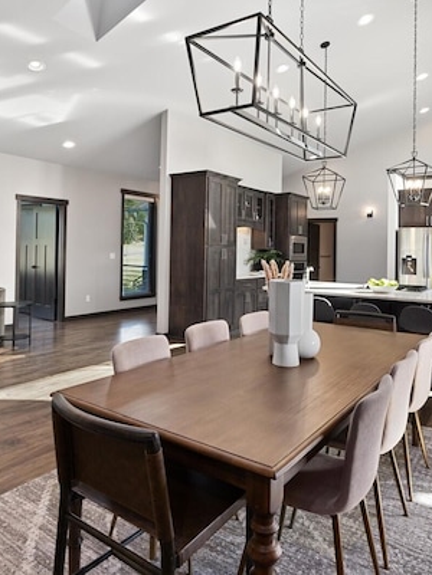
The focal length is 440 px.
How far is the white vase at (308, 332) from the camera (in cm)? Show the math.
Edges: (312, 293), (306, 359)
Physical size ≈ 33.1 cm
Apparent size = √((312 − 306)² + (359 − 293)²) = 66 px
Depth = focal length × physical size / apparent size = 440 × 33.1 / 66 = 220.7 cm
